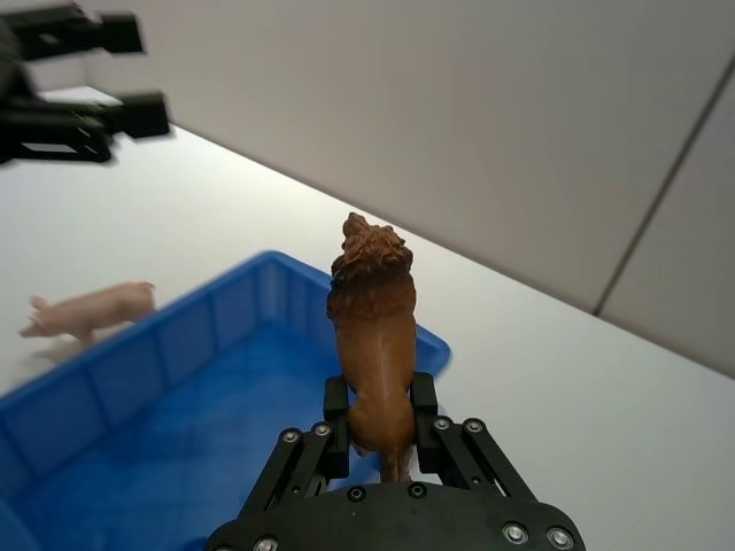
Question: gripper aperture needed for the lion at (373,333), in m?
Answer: 0.028m.

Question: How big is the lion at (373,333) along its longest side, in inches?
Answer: 3.1in.

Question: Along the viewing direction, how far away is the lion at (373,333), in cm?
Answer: 16.0cm.

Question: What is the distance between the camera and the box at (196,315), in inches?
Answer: 13.1in.

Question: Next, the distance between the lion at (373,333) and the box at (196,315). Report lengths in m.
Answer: 0.213m.

